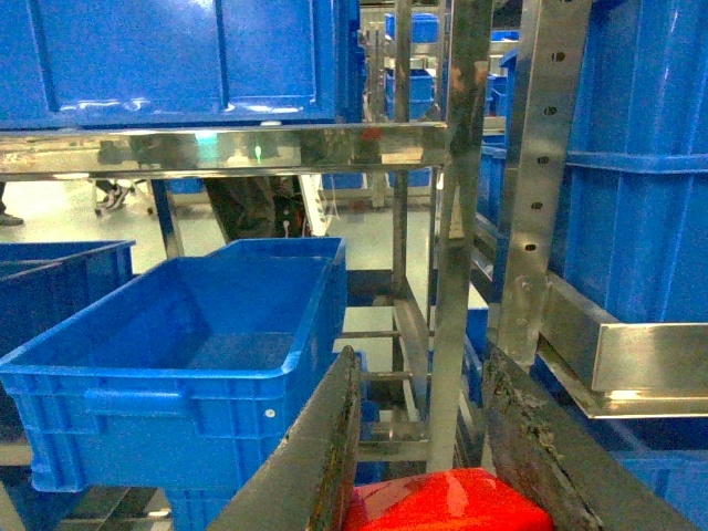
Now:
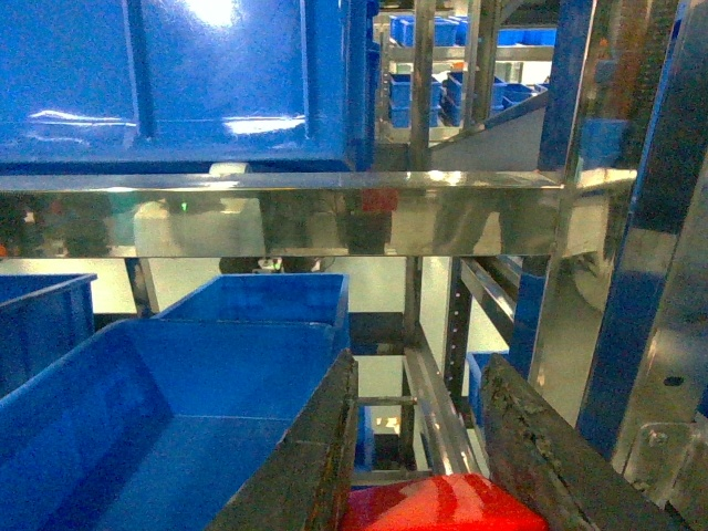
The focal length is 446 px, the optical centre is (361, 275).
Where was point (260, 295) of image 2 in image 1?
[273, 256]
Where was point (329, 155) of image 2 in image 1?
[328, 116]
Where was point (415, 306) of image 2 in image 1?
[402, 264]
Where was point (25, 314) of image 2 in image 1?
[87, 266]
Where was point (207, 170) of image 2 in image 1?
[259, 124]
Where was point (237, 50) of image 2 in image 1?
[276, 57]
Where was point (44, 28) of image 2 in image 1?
[171, 47]
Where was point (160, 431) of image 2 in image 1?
[202, 343]
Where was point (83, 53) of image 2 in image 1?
[191, 60]
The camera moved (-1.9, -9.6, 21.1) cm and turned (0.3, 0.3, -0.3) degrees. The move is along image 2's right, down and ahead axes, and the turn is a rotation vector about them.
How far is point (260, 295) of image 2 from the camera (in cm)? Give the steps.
Same point in image 1: (273, 256)
Lens distortion: small
Corrected for the turn = (273, 256) rotated by (-0.3, -0.3, 0.3) degrees = (271, 258)
Disparity in y = 258 − 295 = -37 px
Pixels from centre = 258 − 275 = -17 px
Depth = (focal length × move down − pixels from centre × move ahead) / disparity = (446 × (-9.6) − (-17) × 21.1) / (-37) = (-4281.6 − (-358.7)) / (-37) = -3922.9 / (-37) = 106.0 cm
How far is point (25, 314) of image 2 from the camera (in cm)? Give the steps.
Same point in image 1: (87, 266)
Lens distortion: small
Corrected for the turn = (87, 266) rotated by (-0.3, -0.3, 0.3) degrees = (84, 267)
Disparity in x = 84 − 25 = 59 px
Pixels from centre = 84 − 361 = -277 px
Depth = (focal length × move right − pixels from centre × move ahead) / disparity = (446 × (-1.9) − (-277) × 21.1) / 59 = (-847.4 − (-5844.7)) / 59 = 4997.3 / 59 = 84.7 cm
